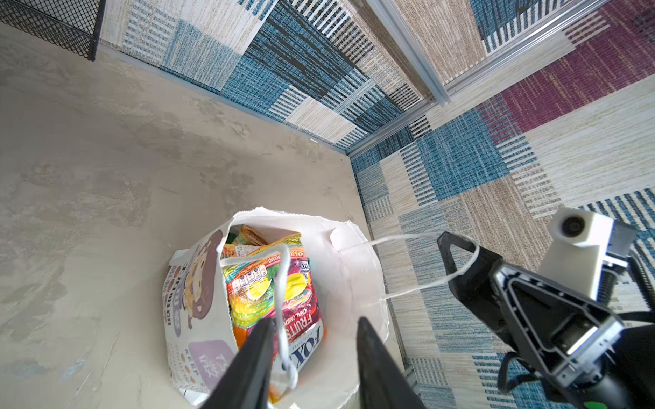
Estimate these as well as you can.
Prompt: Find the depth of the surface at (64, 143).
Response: 30.6 centimetres or so.

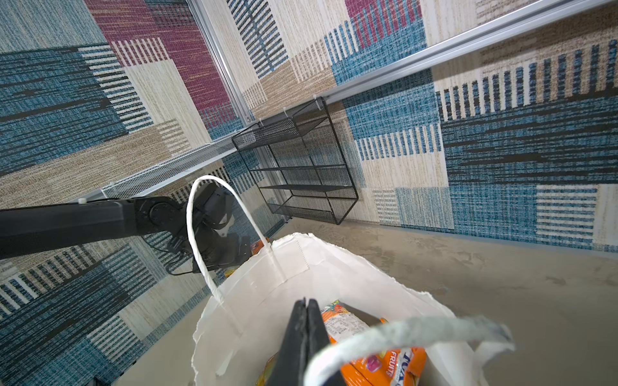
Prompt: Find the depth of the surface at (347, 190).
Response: 68.1 centimetres or so.

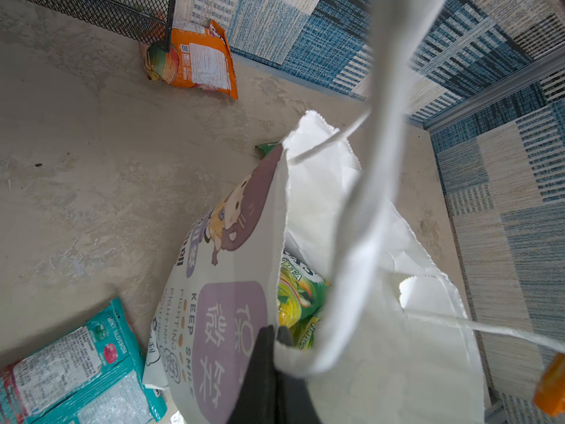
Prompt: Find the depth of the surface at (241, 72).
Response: 45.1 centimetres or so.

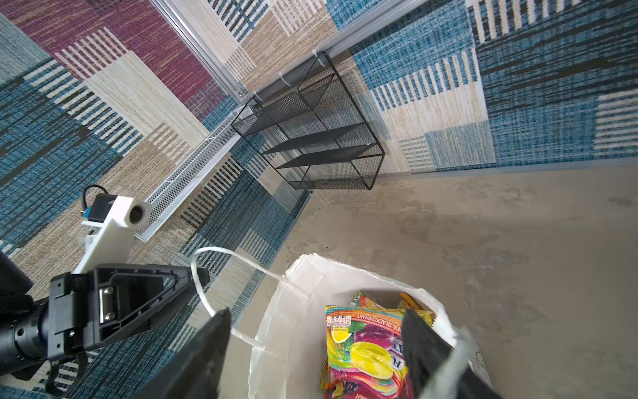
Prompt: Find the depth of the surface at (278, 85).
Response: 60.4 centimetres or so.

